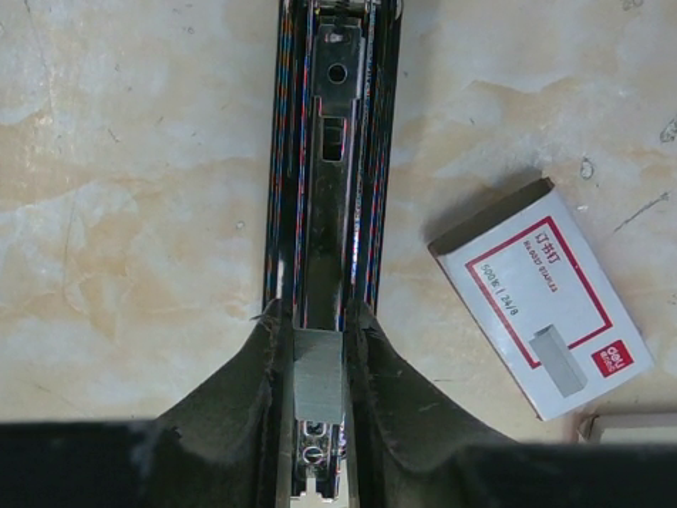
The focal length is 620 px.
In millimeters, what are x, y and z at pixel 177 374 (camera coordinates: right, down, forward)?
(-54, 40, 205)

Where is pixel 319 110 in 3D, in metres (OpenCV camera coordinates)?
(-0.005, -0.034, 0.144)

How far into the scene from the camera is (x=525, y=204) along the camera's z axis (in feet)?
0.556

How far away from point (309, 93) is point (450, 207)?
6.1 cm

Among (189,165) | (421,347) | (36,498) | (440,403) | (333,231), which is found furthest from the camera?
(421,347)

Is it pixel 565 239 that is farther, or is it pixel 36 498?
pixel 565 239

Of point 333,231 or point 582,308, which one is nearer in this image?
point 333,231

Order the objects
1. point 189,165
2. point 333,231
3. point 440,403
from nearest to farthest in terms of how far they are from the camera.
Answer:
1. point 440,403
2. point 333,231
3. point 189,165

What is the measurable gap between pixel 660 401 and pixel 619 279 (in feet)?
0.160

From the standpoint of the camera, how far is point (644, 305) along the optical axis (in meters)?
0.193

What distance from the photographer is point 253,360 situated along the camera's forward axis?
103mm

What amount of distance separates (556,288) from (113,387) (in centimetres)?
14.7

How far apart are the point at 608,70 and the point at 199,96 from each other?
113 millimetres

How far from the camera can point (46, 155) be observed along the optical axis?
0.178 m

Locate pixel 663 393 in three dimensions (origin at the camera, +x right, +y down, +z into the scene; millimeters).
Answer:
(107, 46, 205)

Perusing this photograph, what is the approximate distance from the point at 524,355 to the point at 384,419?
11.8 centimetres

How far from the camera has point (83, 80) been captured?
16.9cm

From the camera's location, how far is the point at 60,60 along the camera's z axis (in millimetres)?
167

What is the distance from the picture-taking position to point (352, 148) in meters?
0.147

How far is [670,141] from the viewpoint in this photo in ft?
0.572

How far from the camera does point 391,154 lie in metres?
0.177

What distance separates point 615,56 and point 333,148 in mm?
83
